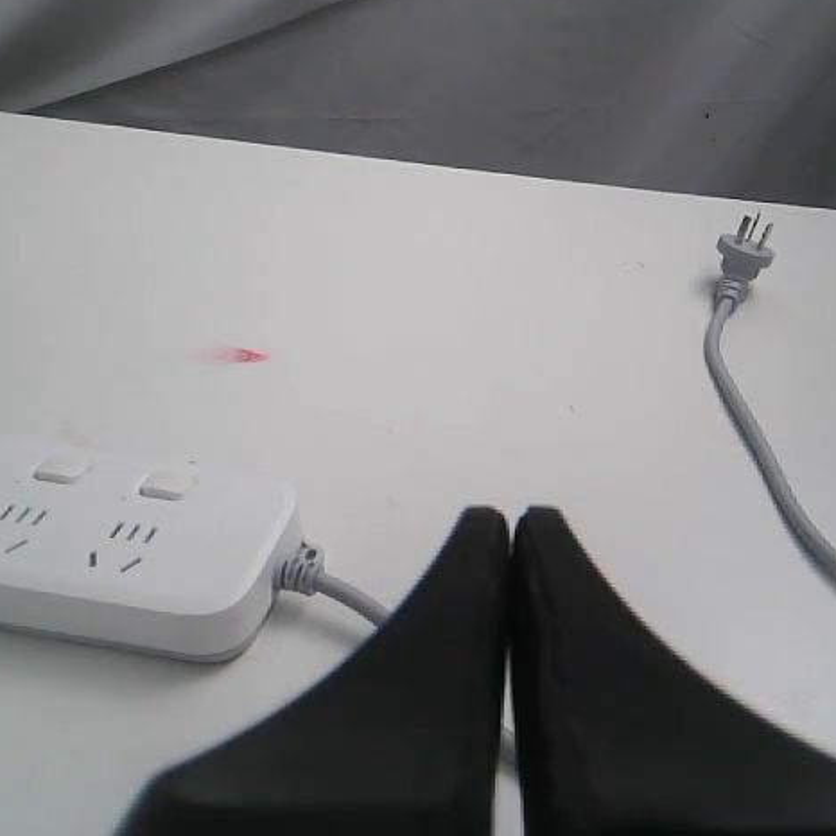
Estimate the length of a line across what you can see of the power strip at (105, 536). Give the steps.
Real size: about 6.7 cm
Endpoints: (88, 640), (119, 456)
Apparent size = sqrt((119 - 88)^2 + (640 - 456)^2) = 187 px
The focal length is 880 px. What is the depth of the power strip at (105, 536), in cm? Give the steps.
Distance = focal length * real size / apparent size = 880 * 6.7 / 187 = 31.5 cm
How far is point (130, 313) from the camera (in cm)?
48.7
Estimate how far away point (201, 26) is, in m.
1.15
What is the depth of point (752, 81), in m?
1.14
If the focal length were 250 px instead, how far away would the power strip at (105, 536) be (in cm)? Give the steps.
Distance = focal length * real size / apparent size = 250 * 6.7 / 187 = 9.0 cm
